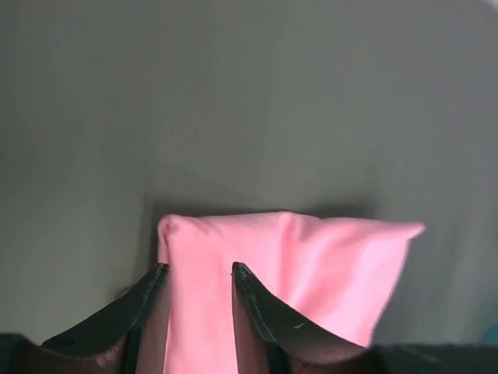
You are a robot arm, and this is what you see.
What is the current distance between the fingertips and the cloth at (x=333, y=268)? 178 mm
